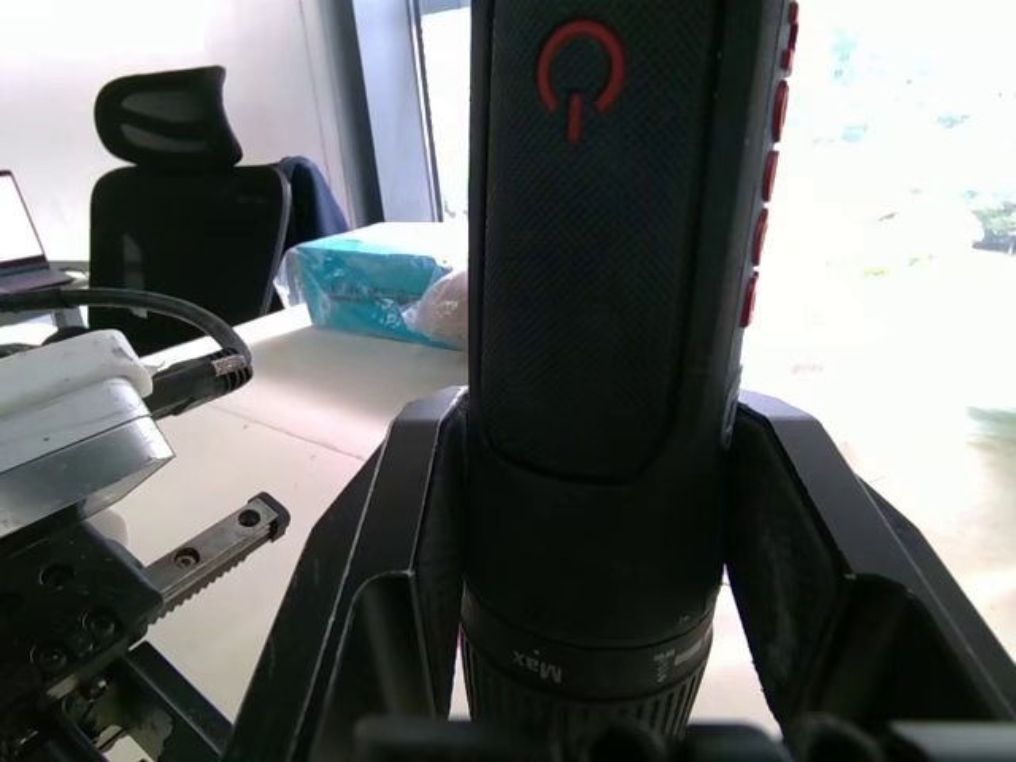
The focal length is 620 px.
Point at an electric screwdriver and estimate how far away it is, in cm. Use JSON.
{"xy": [626, 119], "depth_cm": 6.2}
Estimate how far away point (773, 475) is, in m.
0.068
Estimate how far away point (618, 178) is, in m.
0.064
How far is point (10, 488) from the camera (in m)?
0.102
